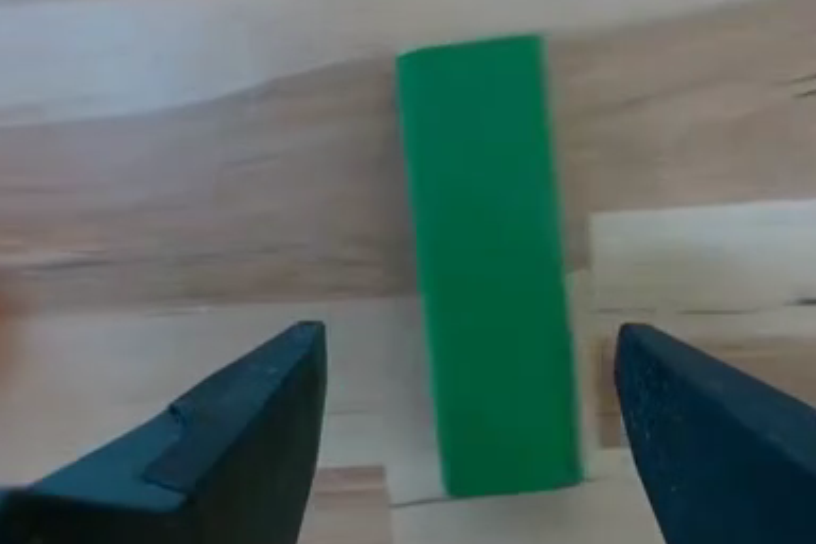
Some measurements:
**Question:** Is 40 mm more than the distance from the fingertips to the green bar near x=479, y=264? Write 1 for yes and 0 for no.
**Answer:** 1

